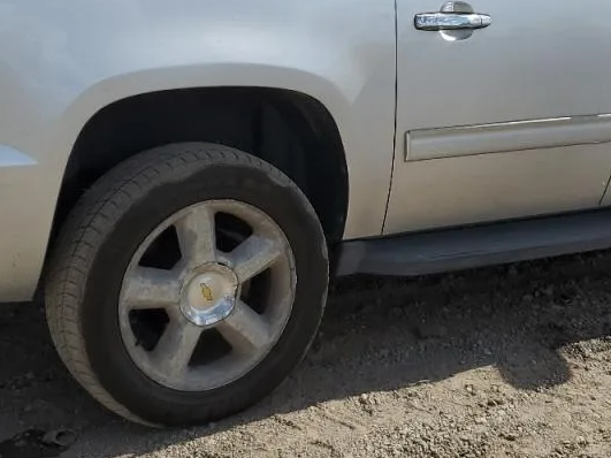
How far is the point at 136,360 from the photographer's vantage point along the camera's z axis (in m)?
3.30

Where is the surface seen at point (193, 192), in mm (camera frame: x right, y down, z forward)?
(-305, -100, 3209)

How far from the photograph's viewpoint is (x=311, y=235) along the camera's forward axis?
344cm

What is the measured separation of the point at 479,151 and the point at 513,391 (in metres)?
0.76

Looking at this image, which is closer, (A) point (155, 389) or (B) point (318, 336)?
(A) point (155, 389)

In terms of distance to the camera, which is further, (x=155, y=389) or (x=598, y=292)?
(x=598, y=292)

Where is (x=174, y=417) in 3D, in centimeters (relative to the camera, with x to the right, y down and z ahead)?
(-37, 53, 337)

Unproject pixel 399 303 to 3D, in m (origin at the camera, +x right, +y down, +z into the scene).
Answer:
(0.36, 0.28, 4.47)

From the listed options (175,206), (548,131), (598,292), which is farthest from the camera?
(598,292)

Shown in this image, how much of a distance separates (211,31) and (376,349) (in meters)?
1.40

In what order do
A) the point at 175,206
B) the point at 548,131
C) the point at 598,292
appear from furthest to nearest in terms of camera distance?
the point at 598,292 → the point at 548,131 → the point at 175,206

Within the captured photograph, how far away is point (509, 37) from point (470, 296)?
1245 millimetres

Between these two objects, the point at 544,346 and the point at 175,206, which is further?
the point at 544,346

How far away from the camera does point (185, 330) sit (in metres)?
3.36

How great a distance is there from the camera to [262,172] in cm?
331

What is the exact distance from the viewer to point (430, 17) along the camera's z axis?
3.48 m

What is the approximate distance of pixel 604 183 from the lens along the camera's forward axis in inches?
160

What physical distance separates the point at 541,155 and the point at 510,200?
18 centimetres

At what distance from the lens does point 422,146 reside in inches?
141

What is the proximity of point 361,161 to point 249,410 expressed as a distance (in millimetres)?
822

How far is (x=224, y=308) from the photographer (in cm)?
341

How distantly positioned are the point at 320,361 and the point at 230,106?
96cm

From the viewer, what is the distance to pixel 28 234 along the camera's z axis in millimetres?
3073
